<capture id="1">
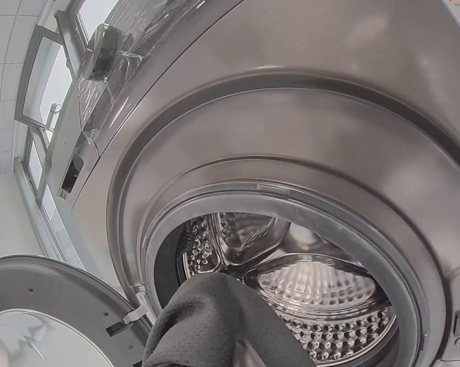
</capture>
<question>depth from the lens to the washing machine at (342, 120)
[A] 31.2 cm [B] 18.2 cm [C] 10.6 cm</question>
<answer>[C]</answer>
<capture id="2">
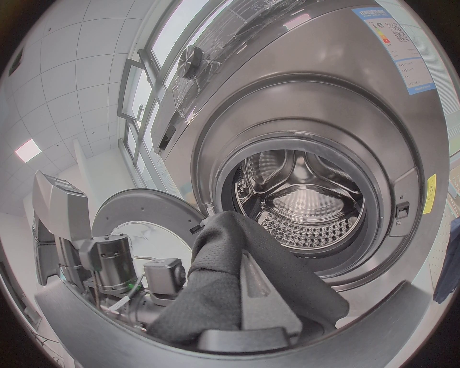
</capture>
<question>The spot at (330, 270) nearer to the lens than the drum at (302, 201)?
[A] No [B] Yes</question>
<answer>[B]</answer>
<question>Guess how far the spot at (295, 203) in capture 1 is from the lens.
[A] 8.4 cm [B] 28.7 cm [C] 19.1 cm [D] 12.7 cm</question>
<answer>[D]</answer>
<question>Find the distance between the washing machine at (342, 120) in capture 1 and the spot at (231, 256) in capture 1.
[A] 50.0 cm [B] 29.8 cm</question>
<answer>[A]</answer>
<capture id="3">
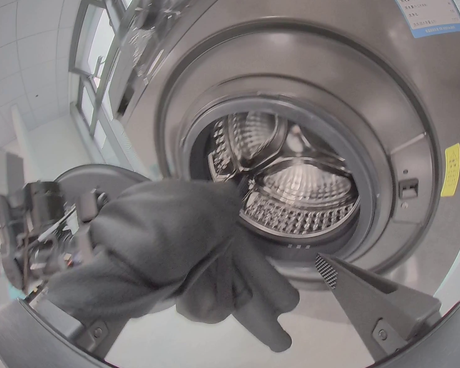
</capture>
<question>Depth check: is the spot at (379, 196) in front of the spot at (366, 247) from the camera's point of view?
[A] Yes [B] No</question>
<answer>[A]</answer>
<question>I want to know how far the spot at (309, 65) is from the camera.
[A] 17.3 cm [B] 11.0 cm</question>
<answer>[B]</answer>
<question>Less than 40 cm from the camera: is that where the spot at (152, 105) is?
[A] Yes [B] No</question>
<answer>[A]</answer>
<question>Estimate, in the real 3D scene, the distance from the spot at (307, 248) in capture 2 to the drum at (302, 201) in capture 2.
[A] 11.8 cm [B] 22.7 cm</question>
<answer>[B]</answer>
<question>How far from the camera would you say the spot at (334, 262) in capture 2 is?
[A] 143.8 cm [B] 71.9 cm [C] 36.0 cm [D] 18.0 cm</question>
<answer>[D]</answer>
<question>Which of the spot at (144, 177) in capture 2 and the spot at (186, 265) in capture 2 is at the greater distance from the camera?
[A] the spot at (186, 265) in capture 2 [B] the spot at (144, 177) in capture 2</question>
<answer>[B]</answer>
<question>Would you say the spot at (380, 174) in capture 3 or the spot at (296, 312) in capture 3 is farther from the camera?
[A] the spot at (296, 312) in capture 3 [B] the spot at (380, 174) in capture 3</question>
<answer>[A]</answer>
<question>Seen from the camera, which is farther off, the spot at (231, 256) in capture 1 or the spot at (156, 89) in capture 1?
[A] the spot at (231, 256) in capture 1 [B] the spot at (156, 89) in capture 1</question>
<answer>[A]</answer>
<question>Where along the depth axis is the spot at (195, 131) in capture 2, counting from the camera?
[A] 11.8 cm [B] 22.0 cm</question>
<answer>[B]</answer>
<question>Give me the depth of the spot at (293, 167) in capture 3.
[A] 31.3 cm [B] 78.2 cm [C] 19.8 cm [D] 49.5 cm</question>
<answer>[D]</answer>
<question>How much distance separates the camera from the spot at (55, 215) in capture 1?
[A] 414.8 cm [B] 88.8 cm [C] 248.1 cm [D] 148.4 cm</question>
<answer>[C]</answer>
